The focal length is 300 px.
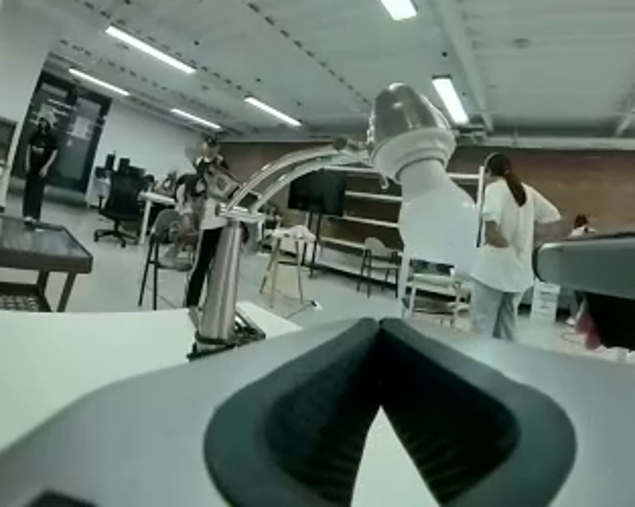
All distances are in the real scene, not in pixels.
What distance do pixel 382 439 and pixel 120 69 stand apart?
6170mm

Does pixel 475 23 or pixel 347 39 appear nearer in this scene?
pixel 475 23

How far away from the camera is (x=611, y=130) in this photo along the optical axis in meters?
2.985

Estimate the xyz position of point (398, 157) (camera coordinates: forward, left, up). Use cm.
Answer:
(17.6, -4.9, 5.8)

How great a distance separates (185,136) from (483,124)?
5.408m

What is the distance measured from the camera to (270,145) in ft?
17.993

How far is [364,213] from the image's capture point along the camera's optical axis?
4.983 meters

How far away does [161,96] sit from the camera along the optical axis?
15.809 feet

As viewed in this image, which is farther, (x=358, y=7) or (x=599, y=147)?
(x=599, y=147)

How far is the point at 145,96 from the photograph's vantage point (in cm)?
463.4

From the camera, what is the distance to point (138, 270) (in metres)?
3.371

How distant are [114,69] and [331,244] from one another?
481.0 cm

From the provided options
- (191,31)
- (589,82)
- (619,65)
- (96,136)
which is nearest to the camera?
(619,65)

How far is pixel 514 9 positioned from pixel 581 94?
73.82 inches

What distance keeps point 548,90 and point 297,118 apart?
12.932 feet

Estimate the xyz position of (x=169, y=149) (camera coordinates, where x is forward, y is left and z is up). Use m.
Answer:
(5.438, 2.867, 1.826)

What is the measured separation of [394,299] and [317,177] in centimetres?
222.7

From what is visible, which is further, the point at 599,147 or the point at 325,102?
the point at 325,102

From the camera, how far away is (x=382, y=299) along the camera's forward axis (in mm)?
3977

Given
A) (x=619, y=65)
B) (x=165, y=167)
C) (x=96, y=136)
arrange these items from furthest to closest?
(x=165, y=167) > (x=96, y=136) > (x=619, y=65)

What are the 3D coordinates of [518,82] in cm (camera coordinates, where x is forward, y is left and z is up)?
(268.0, -233.7, 190.5)

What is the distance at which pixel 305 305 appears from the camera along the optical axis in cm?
337.8

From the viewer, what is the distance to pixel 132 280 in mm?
3037
